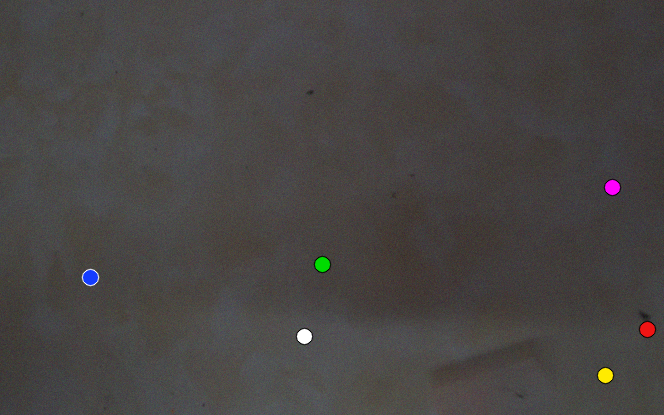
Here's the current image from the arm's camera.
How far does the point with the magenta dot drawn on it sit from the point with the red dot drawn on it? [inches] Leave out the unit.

1.7

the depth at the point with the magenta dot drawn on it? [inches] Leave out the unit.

6.1

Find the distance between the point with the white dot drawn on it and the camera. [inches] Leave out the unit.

6.3

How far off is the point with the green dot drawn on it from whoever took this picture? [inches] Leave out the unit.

6.3

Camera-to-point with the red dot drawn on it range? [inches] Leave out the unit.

6.0

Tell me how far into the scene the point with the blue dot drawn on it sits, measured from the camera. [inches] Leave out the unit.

6.5

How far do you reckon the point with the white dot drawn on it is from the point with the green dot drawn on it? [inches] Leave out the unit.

1.0

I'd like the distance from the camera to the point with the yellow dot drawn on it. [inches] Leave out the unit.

6.0

